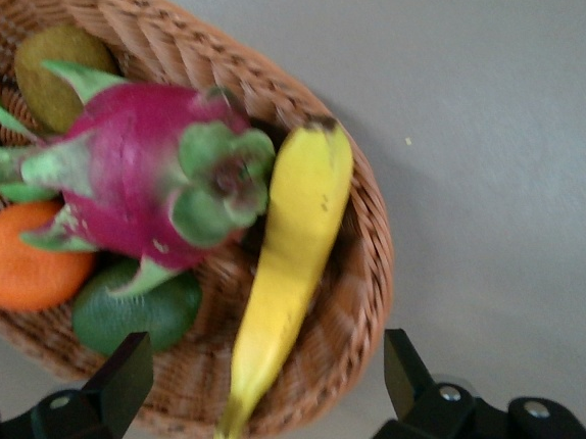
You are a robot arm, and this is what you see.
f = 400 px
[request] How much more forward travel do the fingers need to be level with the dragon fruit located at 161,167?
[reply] 1.3 cm.
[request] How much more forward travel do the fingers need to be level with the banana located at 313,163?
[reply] 1.2 cm.
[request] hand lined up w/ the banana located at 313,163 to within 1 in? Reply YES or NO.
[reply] NO.
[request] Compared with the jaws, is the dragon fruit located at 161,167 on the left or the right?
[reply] Left.
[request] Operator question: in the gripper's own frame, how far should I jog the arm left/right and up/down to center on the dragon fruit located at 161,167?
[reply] Left by 4.6 cm, up by 7.1 cm.
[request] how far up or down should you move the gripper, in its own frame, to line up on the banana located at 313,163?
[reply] Up by 7.2 cm.
